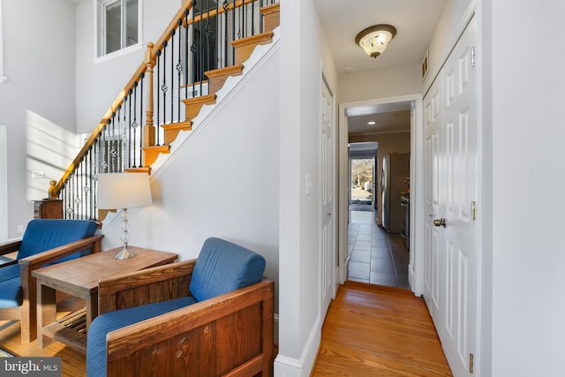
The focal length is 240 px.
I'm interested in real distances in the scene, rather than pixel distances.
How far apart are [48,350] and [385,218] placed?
6237 millimetres

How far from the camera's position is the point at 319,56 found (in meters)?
1.82

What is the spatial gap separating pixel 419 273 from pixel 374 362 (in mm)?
1233

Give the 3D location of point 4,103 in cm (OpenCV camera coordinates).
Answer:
(-476, -145, 419)

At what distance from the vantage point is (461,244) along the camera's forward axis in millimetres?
1401

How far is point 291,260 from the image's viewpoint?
4.55 ft

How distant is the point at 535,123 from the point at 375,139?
5921 millimetres

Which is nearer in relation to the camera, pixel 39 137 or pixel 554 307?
pixel 554 307

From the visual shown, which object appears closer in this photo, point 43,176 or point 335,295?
point 335,295

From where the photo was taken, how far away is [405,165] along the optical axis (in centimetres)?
588

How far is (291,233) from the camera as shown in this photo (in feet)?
4.53

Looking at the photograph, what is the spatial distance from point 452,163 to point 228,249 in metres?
1.54

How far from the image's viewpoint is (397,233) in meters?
5.89

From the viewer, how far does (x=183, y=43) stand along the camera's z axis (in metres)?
4.07

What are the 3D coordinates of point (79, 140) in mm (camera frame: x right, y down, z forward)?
(-4364, -1027, 5266)

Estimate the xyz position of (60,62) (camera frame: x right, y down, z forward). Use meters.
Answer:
(-4.55, -2.59, 5.01)

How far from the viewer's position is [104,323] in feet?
4.25

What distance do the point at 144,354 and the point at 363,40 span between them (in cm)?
249

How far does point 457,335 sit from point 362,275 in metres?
1.80

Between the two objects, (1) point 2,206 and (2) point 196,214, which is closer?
(2) point 196,214

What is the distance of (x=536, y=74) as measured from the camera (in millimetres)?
863

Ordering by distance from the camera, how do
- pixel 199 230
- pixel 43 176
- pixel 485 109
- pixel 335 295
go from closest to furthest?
pixel 485 109 < pixel 199 230 < pixel 335 295 < pixel 43 176

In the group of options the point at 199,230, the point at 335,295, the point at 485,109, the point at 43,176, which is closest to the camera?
the point at 485,109
